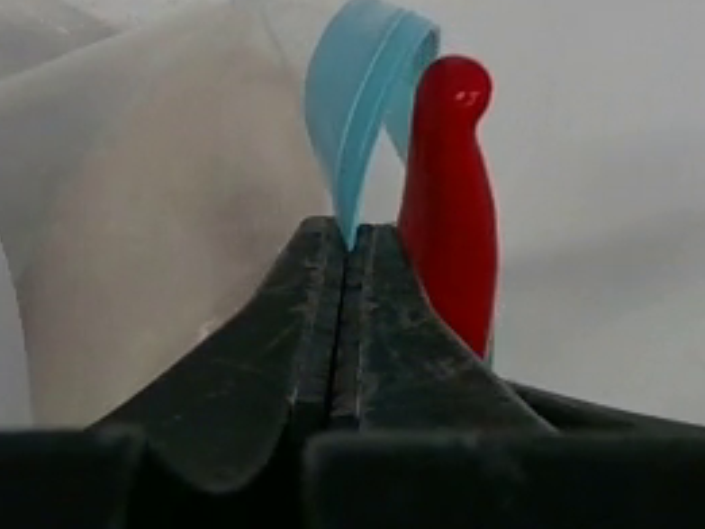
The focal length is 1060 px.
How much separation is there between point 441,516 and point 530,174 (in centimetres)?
31.7

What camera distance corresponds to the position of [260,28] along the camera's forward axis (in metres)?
0.281

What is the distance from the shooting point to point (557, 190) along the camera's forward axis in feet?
1.147

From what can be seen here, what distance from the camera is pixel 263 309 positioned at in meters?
0.110

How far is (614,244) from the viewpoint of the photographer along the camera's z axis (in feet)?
1.204

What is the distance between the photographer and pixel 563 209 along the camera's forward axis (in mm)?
353

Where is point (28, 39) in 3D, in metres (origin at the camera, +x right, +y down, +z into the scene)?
(-0.080, -0.056, 0.260)

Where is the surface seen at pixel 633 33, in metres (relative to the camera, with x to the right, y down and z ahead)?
(0.096, -0.079, 0.352)

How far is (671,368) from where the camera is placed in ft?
1.287

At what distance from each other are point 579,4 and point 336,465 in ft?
1.060

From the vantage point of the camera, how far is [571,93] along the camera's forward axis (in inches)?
13.57

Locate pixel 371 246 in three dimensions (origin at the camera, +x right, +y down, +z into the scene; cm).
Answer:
(0.2, -0.2, 13.2)

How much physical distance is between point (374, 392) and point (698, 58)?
0.317m

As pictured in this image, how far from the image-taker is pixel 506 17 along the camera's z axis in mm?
326

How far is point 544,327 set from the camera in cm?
35.9
